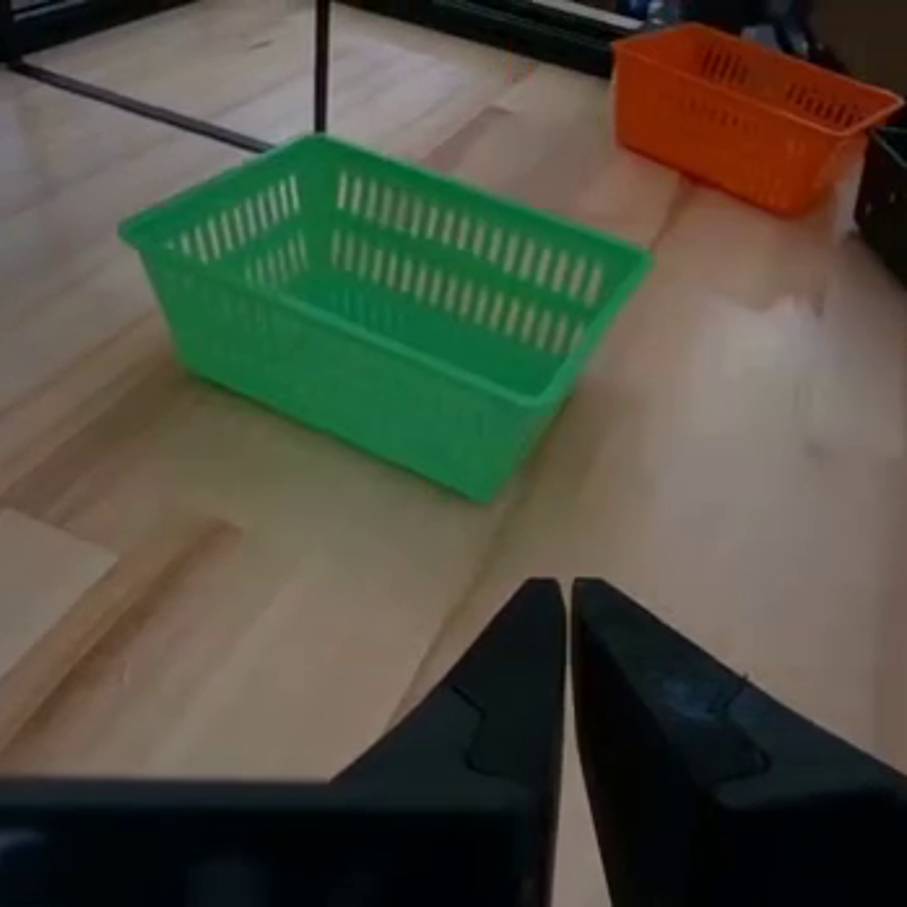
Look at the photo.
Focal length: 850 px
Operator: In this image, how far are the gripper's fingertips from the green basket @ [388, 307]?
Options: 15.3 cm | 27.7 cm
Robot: 27.7 cm
